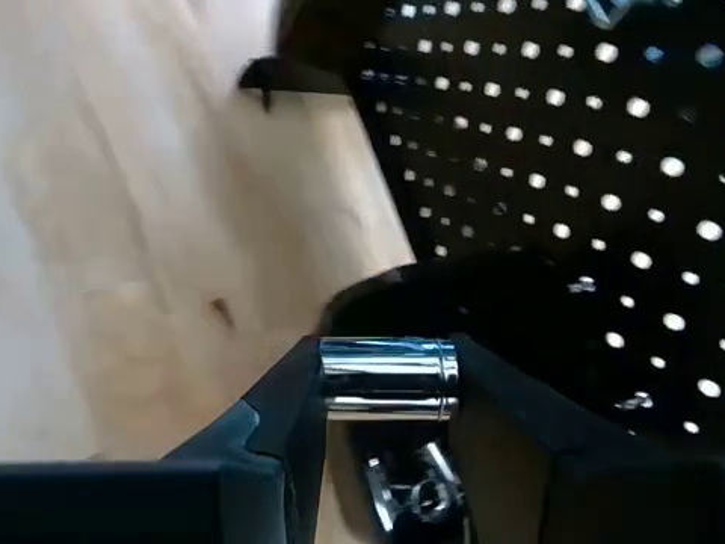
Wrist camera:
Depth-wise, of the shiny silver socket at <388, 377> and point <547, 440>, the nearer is point <547, 440>.
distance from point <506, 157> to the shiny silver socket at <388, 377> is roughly 17.5 cm
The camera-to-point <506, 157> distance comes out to 23.7 cm.
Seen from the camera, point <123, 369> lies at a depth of 20.8 cm.
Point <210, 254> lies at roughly 25.0 cm from the camera.
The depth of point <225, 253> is 25.5 cm.
